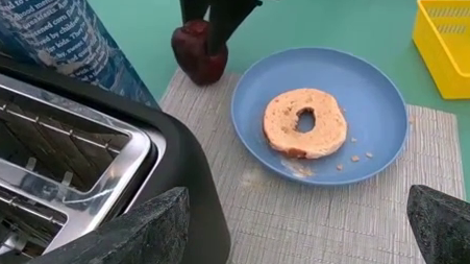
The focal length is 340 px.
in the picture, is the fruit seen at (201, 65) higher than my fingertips yes
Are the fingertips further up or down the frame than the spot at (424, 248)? up
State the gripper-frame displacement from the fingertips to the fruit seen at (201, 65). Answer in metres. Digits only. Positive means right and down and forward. -0.092, -0.011, 0.297
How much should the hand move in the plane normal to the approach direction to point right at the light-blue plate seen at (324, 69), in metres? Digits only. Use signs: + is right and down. 0.055, -0.001
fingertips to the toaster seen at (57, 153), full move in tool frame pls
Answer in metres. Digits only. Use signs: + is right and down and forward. -0.149, 0.023, 0.105
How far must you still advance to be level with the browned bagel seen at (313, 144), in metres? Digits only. 0.235
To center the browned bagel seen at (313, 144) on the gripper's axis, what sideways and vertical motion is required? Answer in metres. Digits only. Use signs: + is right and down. 0.031, 0.063
